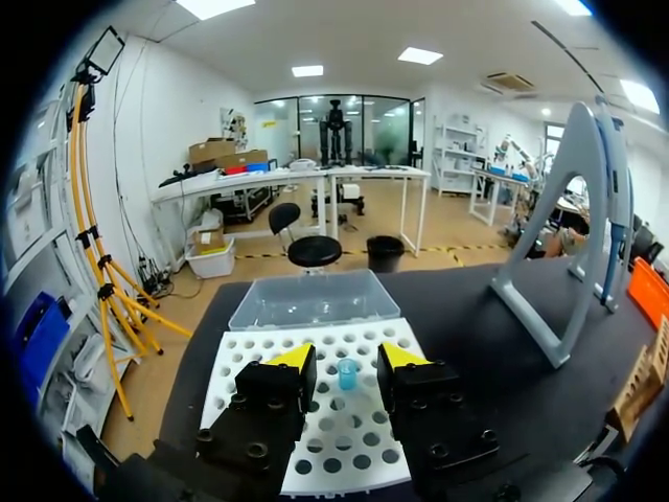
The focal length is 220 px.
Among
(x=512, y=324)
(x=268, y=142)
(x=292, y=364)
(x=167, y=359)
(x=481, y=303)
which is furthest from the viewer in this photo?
(x=268, y=142)

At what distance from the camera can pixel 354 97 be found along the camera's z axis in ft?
14.45

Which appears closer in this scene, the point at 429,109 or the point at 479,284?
the point at 479,284

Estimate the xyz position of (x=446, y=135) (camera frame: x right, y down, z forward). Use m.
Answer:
(2.059, -2.580, 3.658)

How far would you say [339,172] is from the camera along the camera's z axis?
1.49 metres

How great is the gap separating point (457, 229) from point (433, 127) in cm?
271.1

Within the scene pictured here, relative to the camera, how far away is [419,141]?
4.95m

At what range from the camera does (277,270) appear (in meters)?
1.75

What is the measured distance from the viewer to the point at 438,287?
0.28m

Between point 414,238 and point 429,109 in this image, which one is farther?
point 429,109

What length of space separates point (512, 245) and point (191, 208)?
12.942ft

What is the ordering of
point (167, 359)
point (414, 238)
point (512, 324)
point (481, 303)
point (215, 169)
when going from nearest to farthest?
1. point (512, 324)
2. point (481, 303)
3. point (167, 359)
4. point (215, 169)
5. point (414, 238)

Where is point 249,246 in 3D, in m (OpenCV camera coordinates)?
(-0.991, -0.161, 2.133)

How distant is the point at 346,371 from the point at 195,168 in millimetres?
3149

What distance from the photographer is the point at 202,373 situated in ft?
0.53

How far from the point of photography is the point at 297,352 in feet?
0.33

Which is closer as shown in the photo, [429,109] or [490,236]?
[490,236]

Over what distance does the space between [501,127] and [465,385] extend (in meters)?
5.72

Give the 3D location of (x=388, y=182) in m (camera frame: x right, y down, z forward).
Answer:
(1.015, -1.897, 5.007)

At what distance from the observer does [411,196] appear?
389.9 centimetres

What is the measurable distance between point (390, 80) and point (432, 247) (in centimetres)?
432.0

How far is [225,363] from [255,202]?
3149mm

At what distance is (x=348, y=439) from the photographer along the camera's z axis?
77 mm
